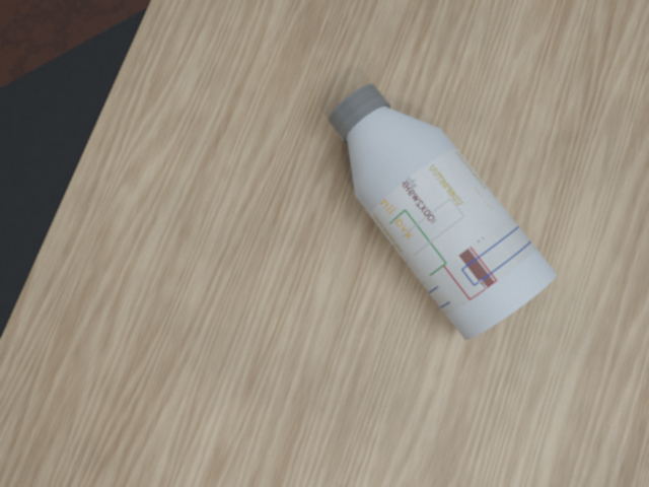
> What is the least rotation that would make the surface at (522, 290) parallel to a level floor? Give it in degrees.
3°
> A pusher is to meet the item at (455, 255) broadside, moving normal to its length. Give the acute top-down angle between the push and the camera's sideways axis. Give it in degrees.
39°
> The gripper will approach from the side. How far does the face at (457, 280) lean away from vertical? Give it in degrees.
49°
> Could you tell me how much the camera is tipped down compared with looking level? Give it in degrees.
80°
